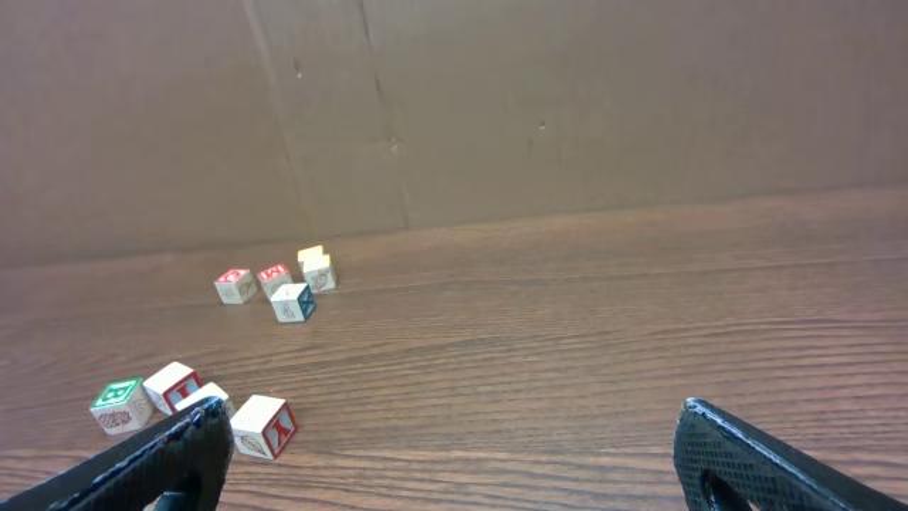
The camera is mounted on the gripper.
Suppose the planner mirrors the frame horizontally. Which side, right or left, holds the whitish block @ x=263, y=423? Right
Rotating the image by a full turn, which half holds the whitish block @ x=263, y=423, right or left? Left
